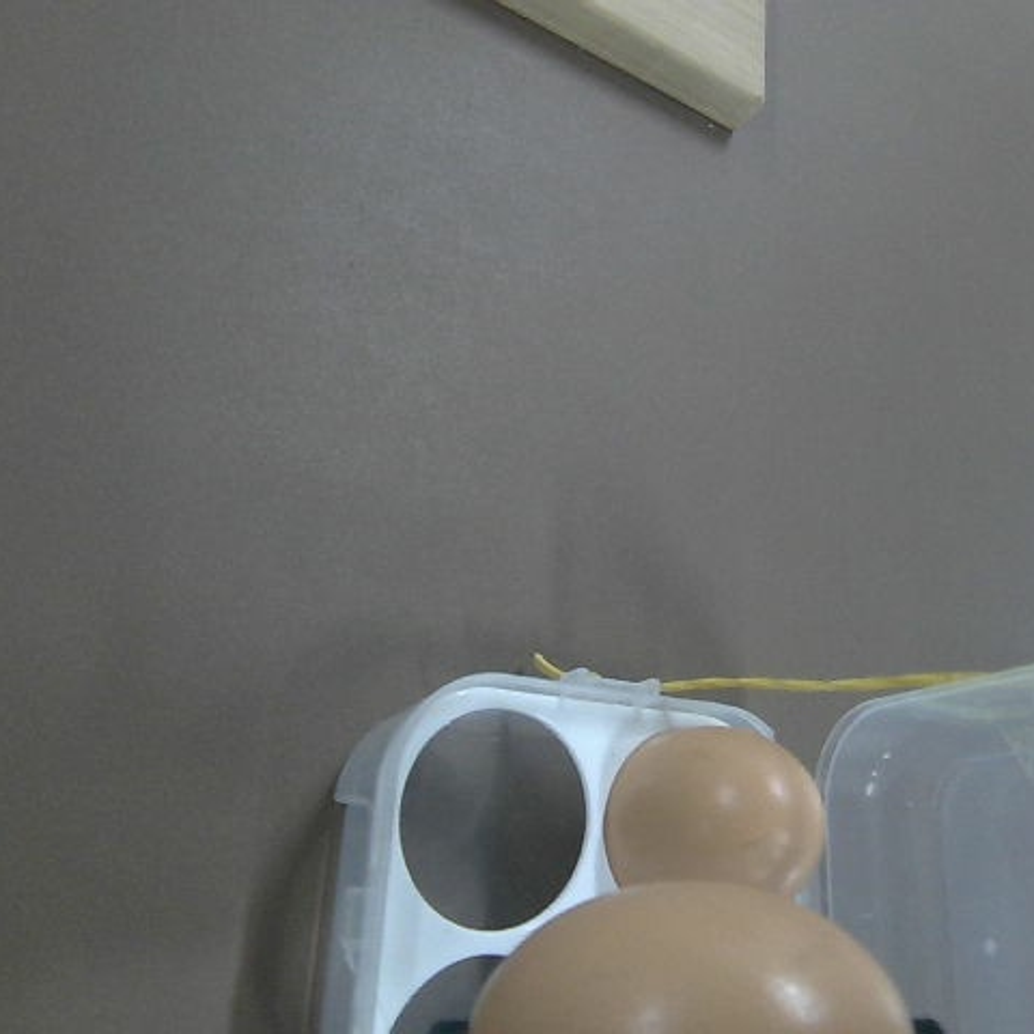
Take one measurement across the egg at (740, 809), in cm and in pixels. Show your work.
True span ≈ 4.5 cm
Opposite edges: (609, 803), (824, 814)
Apparent span = √((824 − 609)² + (814 − 803)²) = 215 px
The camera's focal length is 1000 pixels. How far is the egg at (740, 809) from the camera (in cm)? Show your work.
Distance = focal length × true span ÷ apparent span = 1000 × 4.5 ÷ 215 = 20.9 cm
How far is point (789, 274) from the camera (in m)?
0.348
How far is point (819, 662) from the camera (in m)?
0.305
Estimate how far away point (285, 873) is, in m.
0.206
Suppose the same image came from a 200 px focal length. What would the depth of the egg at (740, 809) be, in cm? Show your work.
Distance = focal length × true span ÷ apparent span = 200 × 4.5 ÷ 215 = 4.2 cm
